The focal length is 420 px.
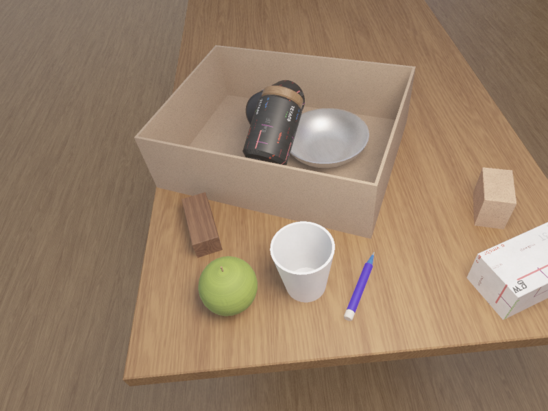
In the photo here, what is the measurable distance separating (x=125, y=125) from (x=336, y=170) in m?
1.478

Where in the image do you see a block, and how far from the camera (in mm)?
(201,225), 664 mm

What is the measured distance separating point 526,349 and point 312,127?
85.1 centimetres

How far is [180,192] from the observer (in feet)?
2.517

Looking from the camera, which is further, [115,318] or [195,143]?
[115,318]

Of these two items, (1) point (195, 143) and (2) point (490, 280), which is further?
(1) point (195, 143)

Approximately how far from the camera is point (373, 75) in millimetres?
778

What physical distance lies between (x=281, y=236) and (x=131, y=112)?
1.684 meters

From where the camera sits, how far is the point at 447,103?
0.853 m

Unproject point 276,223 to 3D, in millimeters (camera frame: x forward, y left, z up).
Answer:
(697, -4, -30)

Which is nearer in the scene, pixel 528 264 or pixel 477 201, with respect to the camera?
pixel 528 264

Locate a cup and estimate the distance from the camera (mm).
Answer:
(303,257), 616 mm

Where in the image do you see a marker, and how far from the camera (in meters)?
(359,289), 0.589 meters

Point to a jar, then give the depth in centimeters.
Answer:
[274,125], 62.6 centimeters

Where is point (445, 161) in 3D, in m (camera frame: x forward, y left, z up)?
(0.749, -0.305, 0.079)

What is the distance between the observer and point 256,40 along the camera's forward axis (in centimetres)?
110.8

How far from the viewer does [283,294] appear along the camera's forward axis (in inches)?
24.03

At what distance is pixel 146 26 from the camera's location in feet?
8.588

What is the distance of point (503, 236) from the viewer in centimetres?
63.4

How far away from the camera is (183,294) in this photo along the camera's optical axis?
628 millimetres

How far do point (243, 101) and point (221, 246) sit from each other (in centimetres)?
39.4
